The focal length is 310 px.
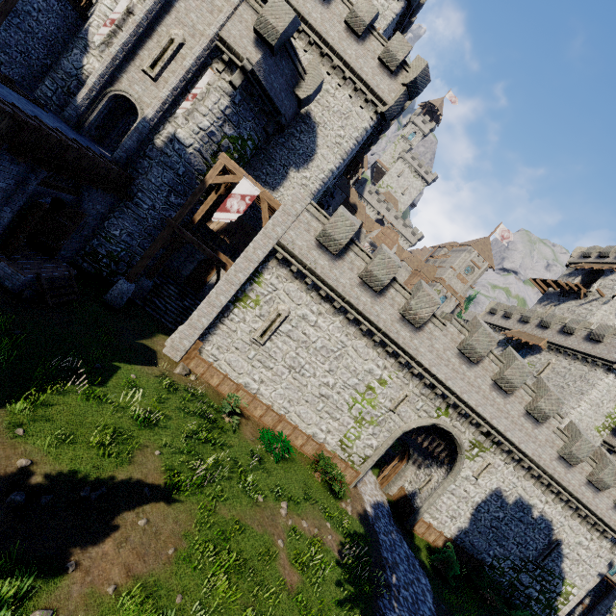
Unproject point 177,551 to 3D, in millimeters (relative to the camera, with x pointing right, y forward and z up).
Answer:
(-3526, 8328, -6571)

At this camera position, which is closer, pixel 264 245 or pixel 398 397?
pixel 264 245

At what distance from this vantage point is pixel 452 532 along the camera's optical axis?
2011cm

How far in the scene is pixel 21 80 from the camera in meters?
15.7

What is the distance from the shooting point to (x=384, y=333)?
55.4 feet

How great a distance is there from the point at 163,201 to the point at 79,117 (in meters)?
5.37

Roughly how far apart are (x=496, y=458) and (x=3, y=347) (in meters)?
24.9

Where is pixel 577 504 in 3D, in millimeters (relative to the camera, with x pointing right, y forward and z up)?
(17668, 20156, -12881)

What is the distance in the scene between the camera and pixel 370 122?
2128cm

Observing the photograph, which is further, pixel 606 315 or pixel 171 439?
pixel 606 315

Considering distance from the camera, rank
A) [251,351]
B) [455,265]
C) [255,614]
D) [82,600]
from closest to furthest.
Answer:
[82,600] → [255,614] → [251,351] → [455,265]

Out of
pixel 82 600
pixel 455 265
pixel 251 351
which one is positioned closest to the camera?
pixel 82 600

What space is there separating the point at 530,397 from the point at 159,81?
89.6 feet

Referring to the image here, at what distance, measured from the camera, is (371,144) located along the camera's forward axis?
98.4 ft

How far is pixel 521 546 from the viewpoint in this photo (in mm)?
20812

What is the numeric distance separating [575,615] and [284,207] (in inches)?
1684

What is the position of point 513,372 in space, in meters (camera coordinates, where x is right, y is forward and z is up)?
(11.61, 17.41, -3.67)

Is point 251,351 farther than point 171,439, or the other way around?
point 251,351

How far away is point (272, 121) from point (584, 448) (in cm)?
2739

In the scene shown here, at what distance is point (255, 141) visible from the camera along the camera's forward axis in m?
19.1

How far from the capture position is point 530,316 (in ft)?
128

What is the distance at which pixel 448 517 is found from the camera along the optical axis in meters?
19.8

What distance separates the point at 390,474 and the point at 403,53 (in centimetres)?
2848
